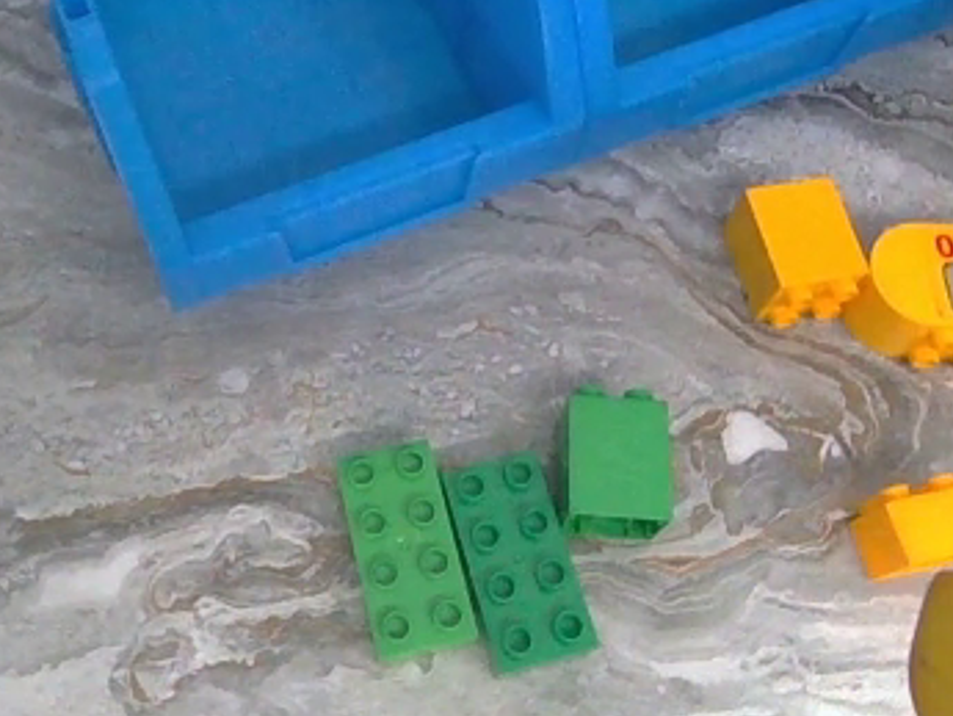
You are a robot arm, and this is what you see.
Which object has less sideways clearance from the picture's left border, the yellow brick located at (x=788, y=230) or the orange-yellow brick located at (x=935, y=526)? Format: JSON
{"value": "the yellow brick"}
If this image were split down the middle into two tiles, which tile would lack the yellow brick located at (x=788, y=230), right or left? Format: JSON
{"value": "left"}
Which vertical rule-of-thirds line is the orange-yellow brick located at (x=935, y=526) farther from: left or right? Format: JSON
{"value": "left"}
